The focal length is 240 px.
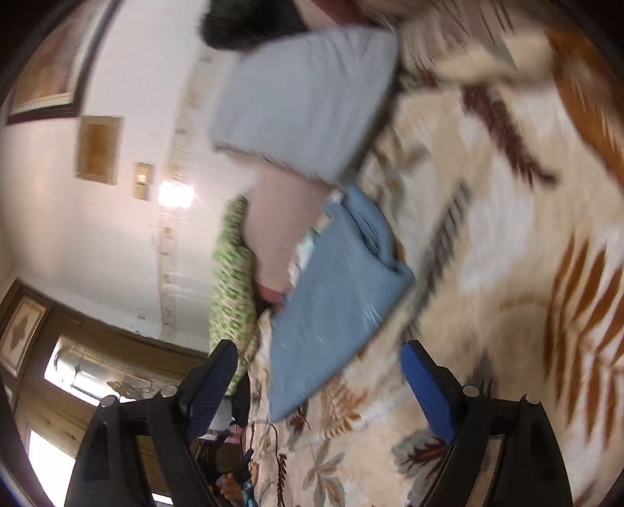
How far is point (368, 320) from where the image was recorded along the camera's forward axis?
340 millimetres

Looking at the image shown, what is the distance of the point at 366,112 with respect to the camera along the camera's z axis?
348 mm

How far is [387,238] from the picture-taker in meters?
0.333

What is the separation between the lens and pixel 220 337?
2.741ft

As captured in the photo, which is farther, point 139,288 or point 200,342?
point 200,342

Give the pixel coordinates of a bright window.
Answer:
[90, 374]

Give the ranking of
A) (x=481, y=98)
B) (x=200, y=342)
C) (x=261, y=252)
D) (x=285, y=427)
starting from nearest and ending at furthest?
(x=481, y=98) → (x=285, y=427) → (x=261, y=252) → (x=200, y=342)

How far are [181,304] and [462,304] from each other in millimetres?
1447

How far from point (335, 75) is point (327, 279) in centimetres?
42.2

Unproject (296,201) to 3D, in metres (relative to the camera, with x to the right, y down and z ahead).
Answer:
(-0.054, -0.190, 0.615)

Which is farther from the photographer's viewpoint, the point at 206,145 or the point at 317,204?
the point at 206,145

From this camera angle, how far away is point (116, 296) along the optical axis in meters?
1.145

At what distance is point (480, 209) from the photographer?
0.204m

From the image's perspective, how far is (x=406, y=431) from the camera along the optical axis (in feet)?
0.682

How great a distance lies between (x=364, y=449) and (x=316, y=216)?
541mm

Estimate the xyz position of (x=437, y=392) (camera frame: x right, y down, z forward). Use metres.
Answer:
(0.045, 0.044, 0.073)

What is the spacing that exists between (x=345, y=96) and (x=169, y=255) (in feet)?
3.567

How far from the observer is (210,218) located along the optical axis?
0.965 m
